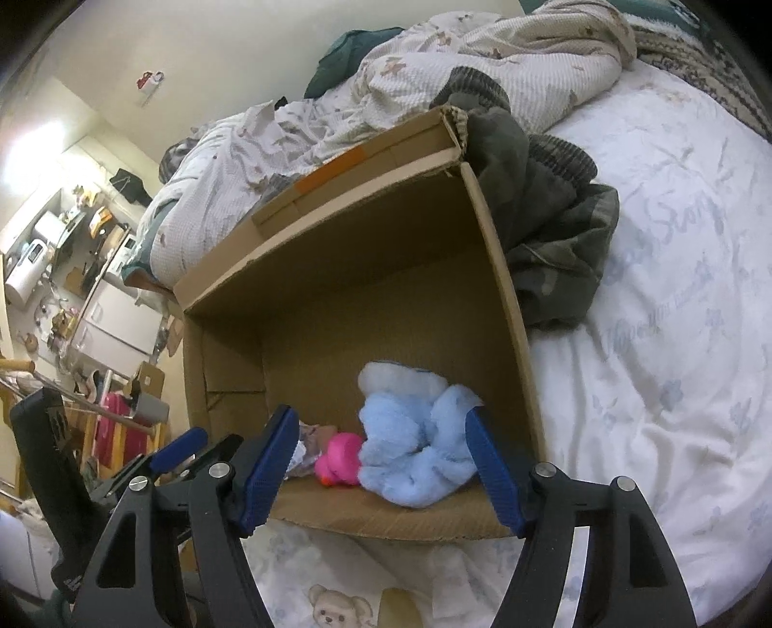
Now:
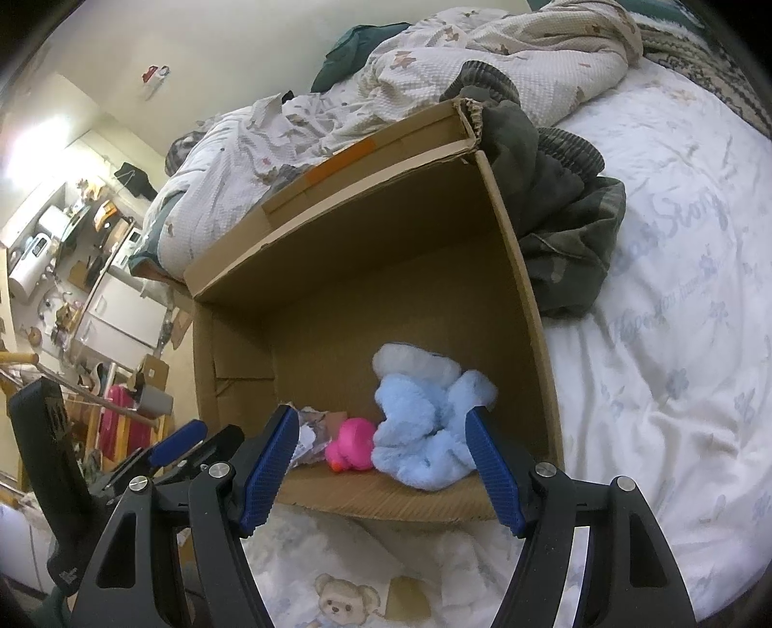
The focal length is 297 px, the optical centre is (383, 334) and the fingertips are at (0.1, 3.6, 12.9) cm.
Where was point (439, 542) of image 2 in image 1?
[429, 557]
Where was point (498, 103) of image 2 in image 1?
[487, 110]
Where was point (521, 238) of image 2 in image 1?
[511, 250]
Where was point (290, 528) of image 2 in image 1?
[283, 540]
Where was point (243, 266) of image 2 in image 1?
[232, 280]
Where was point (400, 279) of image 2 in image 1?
[388, 293]
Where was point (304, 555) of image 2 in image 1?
[298, 566]
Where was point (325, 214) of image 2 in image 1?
[314, 226]
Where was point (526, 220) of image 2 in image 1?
[517, 230]
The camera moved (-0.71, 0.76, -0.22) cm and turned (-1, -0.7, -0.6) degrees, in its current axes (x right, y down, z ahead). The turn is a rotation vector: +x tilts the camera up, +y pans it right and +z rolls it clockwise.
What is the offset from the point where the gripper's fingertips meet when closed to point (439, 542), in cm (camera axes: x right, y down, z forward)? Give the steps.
In image 1: (429, 557)
Lens distortion: too large to triangulate
Depth by eye ~ 18.5 cm
Right of the camera ~ 4.3 cm
Down from the camera ~ 16.0 cm
Offset = (right, down, depth) - fingertips = (4.3, 16.0, 18.5) - (0.1, 3.6, 12.9) = (4.2, 12.4, 5.6) cm
Between the fingers? no
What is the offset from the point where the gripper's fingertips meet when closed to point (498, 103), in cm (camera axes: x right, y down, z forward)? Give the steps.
In image 1: (487, 110)
Lens distortion: too large to triangulate
Depth by eye ~ 17.1 cm
Right of the camera ~ 9.3 cm
Down from the camera ~ -18.5 cm
Offset = (right, down, depth) - fingertips = (9.3, -18.5, 17.1) - (0.1, 3.6, 12.9) = (9.2, -22.1, 4.2) cm
Between the fingers? no
